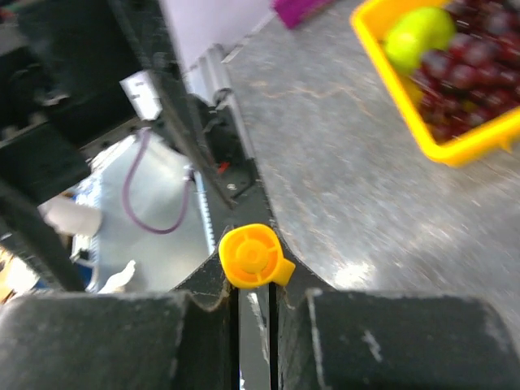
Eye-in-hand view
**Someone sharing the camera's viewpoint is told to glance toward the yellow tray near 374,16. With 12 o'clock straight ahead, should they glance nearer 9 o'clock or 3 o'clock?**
3 o'clock

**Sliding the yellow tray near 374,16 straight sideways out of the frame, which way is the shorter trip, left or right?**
right

